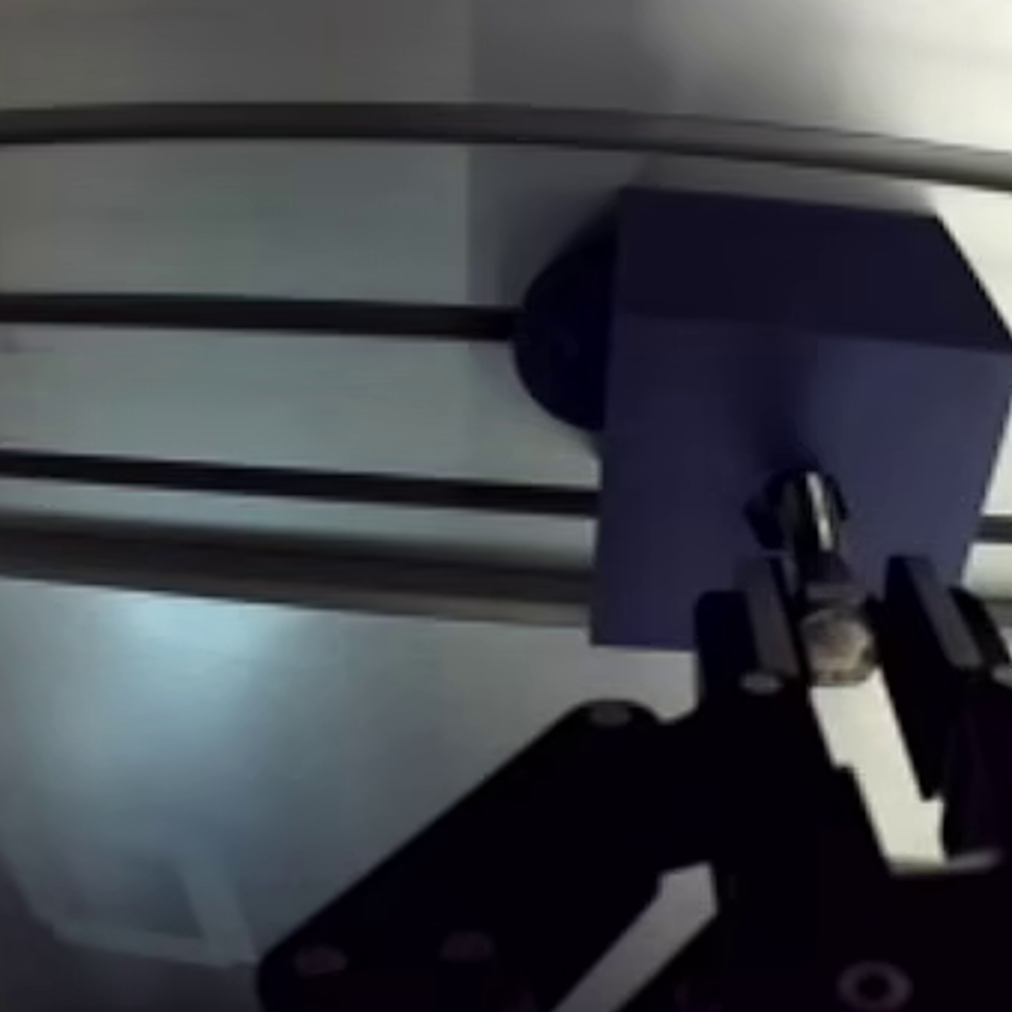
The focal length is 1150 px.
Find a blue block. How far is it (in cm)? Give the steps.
Location: (703, 428)
Endpoints: (590, 436), (1007, 329)
Span in pixels = sqrt((1007 - 590)^2 + (436 - 329)^2) = 431 px
Physical span: about 8.0 cm
Distance from the camera = focal length * physical span / span in pixels = 1150 * 8.0 / 431 = 21.3 cm
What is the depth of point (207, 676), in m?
0.32
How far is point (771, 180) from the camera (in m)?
0.25
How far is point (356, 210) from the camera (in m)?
0.26
